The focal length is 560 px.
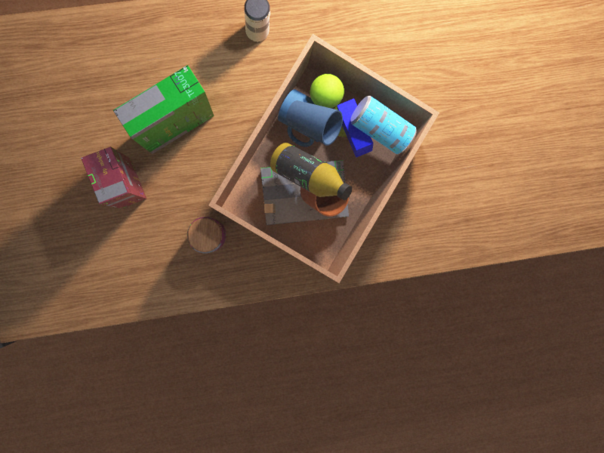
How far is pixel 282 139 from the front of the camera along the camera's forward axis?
1.271m

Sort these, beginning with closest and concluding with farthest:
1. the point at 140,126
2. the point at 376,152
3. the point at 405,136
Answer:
the point at 140,126, the point at 405,136, the point at 376,152

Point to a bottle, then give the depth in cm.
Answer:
(309, 172), 106.3 cm

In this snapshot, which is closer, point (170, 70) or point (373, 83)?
point (373, 83)

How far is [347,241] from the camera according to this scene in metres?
1.240

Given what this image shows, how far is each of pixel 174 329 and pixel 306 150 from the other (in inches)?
39.59

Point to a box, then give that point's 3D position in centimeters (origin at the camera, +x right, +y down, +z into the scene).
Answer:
[165, 110], at (-25.5, -21.7, 104.2)

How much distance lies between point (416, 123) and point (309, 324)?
1007mm

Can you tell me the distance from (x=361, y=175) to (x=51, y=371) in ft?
4.474

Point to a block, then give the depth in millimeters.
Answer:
(352, 132), 1141 millimeters

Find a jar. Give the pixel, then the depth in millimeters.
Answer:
(206,235), 1148 millimeters

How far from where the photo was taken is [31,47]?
1.235 metres

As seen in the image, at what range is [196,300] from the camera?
1253 millimetres

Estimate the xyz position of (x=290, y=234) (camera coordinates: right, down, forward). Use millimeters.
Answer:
(-27, 18, 1268)

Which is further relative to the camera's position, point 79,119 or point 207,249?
point 79,119

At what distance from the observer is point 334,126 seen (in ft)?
3.724

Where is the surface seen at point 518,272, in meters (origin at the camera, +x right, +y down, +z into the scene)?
(0.808, 0.174, 2.083)

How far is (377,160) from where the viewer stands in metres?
1.286

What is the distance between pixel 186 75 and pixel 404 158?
46.3cm

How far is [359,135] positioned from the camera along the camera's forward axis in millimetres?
1139

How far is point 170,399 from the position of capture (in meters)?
1.980
